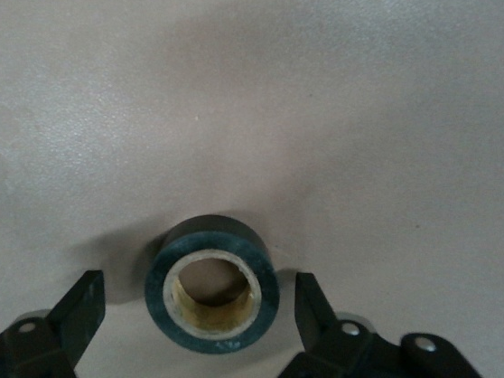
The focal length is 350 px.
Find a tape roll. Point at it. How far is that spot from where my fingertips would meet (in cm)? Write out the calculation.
Where the fingertips would meet: at (199, 297), depth ≈ 16.4 cm
Tape roll: at (228, 327), depth ≈ 13.7 cm
Ahead = object depth − fingertip depth = 13.7 − 16.4 = -2.7 cm
Right of the fingertips ≈ 1.3 cm
Down from the fingertips ≈ 0.2 cm
Total distance = √(ahead² + right² + down²) = √((-2.7)² + 1.3² + 0.2²) = 3.0 cm
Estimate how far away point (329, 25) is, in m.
0.127
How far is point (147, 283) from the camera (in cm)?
13.1
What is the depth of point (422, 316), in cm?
15.3
